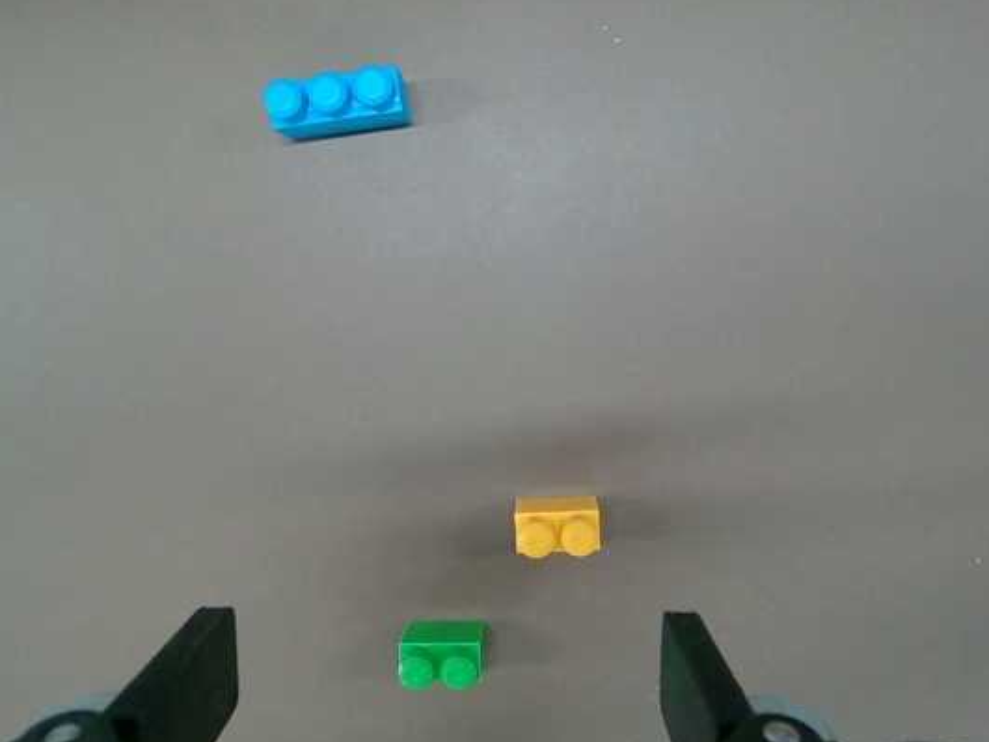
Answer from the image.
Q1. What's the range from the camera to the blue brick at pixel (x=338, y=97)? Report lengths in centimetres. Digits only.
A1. 49.1

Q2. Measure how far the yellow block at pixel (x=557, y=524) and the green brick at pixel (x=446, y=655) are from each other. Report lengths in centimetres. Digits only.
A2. 12.9

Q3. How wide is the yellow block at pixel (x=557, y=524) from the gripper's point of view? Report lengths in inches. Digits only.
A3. 1.7

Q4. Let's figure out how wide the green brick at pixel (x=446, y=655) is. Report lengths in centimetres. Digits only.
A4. 6.5

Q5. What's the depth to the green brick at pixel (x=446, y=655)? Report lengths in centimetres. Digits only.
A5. 53.7

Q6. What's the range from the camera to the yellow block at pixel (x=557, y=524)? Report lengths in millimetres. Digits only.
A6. 537

